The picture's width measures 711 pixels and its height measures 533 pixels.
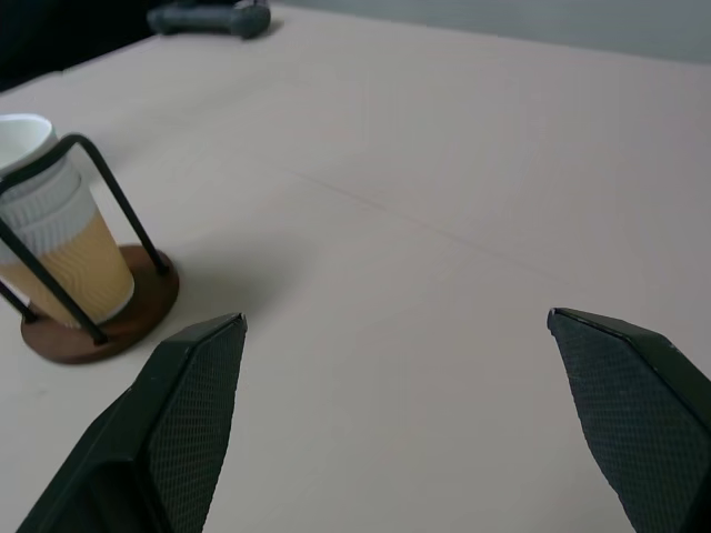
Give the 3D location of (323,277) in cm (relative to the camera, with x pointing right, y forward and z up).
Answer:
(-1.8, 29.0, -0.7)

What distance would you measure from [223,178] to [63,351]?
19.7 centimetres

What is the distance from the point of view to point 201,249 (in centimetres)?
32.9

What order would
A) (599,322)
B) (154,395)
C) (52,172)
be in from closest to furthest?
(154,395)
(599,322)
(52,172)

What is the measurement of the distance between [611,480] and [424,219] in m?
0.257

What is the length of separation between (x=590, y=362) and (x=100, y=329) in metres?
0.279

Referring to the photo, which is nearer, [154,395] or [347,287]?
[154,395]

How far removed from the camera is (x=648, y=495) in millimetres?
69

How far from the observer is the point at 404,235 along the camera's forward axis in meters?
0.313

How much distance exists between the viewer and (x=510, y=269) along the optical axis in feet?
0.917

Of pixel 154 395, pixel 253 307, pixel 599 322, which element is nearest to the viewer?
pixel 154 395

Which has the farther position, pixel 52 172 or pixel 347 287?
pixel 347 287

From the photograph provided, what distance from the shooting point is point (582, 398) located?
3.50 inches

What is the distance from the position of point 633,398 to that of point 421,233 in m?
0.245

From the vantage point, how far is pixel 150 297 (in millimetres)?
288

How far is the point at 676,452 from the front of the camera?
6.4cm

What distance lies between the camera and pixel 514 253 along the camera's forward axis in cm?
28.9

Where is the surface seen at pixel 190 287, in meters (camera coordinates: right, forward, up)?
(-0.111, 0.302, -0.014)

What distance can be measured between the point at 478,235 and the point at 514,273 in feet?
0.137

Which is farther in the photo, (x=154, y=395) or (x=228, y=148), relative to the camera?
(x=228, y=148)

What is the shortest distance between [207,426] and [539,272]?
0.810 ft

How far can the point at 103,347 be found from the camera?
264 millimetres

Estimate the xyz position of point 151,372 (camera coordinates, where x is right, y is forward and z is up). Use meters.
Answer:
(-0.032, 0.070, -0.017)
